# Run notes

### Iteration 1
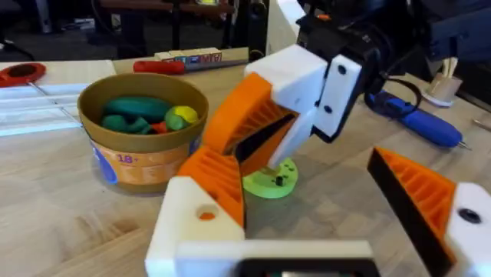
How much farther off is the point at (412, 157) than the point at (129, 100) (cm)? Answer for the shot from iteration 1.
16.3
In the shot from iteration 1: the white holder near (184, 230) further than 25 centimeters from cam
No

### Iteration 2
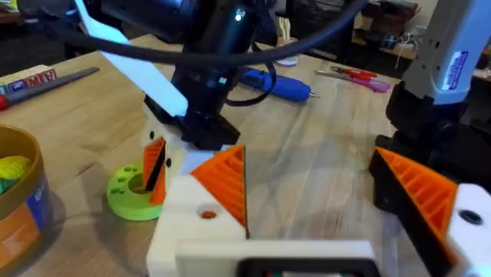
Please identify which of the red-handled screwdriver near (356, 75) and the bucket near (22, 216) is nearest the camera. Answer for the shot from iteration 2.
bucket
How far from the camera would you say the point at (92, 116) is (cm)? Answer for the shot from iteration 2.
48.4

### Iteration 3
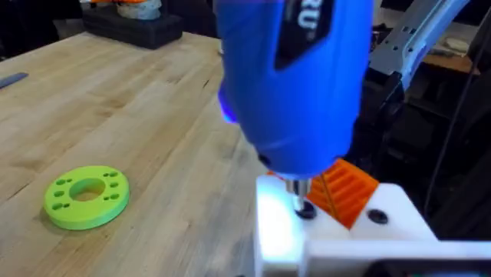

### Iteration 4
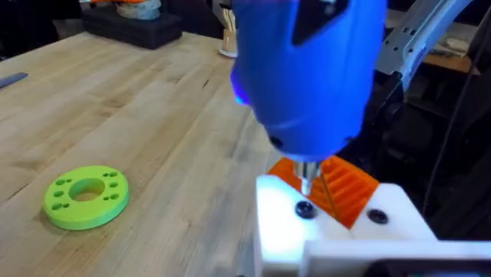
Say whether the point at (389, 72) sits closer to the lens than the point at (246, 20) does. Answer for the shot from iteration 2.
No
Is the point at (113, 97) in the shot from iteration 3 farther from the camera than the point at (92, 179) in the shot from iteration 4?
Yes
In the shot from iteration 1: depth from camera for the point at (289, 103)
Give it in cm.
19.8
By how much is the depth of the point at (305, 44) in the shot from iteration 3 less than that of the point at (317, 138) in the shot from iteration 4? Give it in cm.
2.1
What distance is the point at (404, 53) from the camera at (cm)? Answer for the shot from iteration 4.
44.2
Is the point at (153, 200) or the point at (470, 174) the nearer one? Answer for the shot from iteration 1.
point at (153, 200)
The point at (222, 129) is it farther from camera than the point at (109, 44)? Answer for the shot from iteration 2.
Yes
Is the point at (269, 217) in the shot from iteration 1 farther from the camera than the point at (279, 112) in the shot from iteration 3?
Yes
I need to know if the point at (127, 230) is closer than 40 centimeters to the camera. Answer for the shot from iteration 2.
Yes
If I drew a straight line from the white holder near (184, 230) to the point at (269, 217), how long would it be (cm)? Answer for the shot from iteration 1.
21.0
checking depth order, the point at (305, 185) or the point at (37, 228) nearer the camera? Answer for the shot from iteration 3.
point at (305, 185)
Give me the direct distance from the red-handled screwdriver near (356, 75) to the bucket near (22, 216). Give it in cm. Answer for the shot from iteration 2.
79.7
